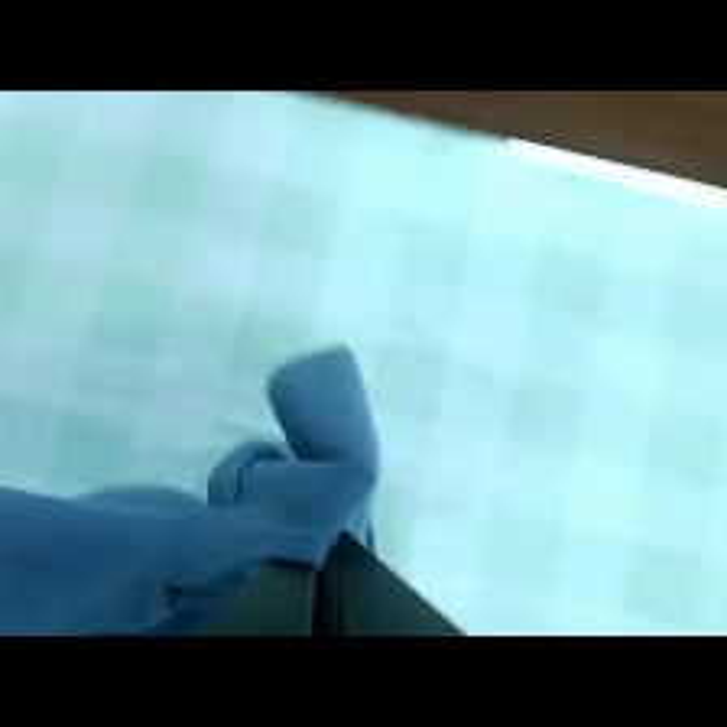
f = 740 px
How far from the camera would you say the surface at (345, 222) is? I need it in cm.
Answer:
I'd estimate 44.1 cm.
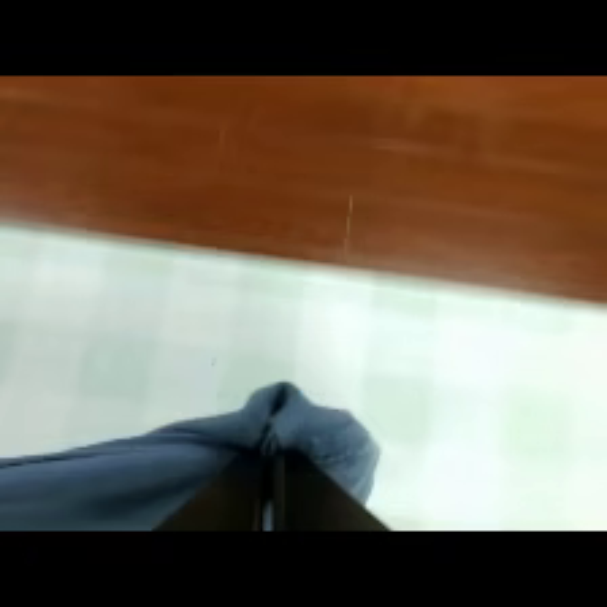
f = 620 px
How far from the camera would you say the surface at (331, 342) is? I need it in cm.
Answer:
I'd estimate 35.8 cm.
